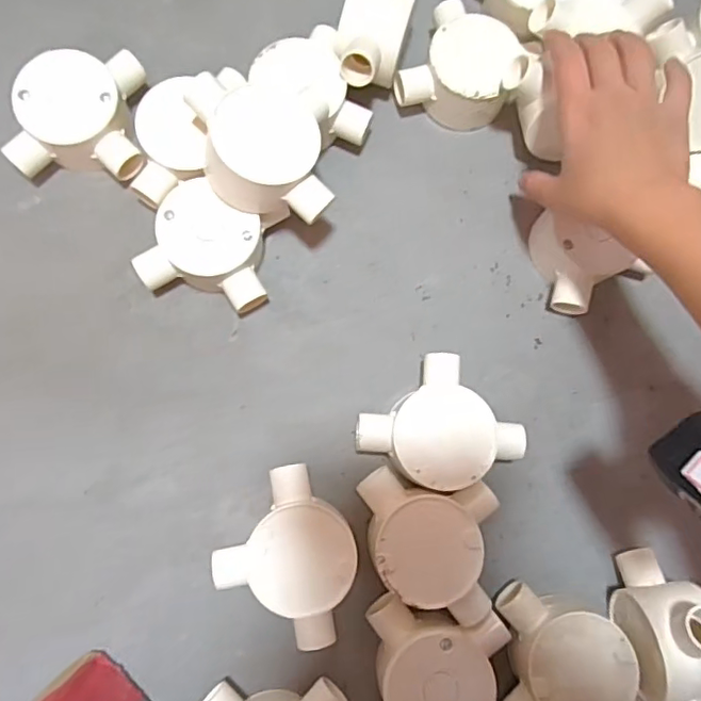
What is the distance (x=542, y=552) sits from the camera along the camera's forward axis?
399mm

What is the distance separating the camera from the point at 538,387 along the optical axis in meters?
0.42

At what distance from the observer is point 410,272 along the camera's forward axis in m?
0.42

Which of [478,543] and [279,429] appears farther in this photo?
[279,429]

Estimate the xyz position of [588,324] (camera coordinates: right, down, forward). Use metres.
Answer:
(0.172, -0.019, 0.431)

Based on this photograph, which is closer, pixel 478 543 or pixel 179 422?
pixel 478 543

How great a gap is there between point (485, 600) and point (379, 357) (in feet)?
0.55

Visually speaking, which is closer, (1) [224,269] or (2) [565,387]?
(1) [224,269]

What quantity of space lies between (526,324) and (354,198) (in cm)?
15.2

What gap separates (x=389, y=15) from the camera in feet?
1.25

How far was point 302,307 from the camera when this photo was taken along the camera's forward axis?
1.349ft

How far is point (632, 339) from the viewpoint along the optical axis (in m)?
0.43

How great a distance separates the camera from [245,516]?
0.39 meters

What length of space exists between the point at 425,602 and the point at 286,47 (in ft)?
1.19

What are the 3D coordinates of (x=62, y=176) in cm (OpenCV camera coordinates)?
(-19.8, -12.0, 40.9)

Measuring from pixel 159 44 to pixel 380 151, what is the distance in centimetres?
17.7

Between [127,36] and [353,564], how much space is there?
391 millimetres

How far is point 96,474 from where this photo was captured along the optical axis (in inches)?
15.28

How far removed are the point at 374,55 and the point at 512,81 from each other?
3.60 inches

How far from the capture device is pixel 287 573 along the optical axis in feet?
1.13

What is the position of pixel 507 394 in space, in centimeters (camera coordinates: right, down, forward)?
(10.9, 3.1, 41.7)
